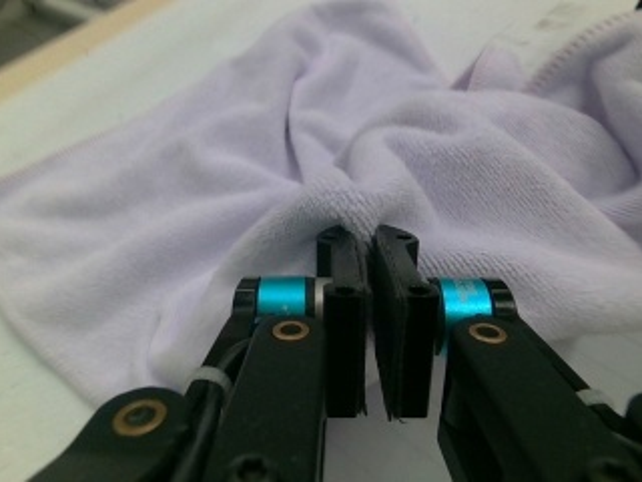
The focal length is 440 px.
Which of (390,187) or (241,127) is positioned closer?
(390,187)

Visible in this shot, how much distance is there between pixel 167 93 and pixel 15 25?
6.036ft

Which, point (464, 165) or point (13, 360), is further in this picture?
point (13, 360)

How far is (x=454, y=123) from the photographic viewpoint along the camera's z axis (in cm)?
16.8

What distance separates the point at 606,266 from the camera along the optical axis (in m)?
0.140

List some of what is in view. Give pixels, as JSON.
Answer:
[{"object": "towel", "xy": [498, 131]}]

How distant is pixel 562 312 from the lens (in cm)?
12.5

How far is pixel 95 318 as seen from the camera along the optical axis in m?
0.218

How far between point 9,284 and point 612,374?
0.301 meters

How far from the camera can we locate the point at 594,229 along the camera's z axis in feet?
0.468

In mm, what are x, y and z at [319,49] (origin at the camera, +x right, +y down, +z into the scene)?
(-1, -151, 342)

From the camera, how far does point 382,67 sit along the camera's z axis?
1.067ft

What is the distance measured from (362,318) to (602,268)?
3.94 inches

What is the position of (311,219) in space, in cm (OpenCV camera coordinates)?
(-0.3, -0.6, 13.3)

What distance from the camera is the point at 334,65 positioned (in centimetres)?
32.7

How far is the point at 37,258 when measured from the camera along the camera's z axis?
0.789 ft

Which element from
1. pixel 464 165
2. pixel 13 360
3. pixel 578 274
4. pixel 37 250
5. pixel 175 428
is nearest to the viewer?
pixel 175 428

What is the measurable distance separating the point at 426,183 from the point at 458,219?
0.018 metres
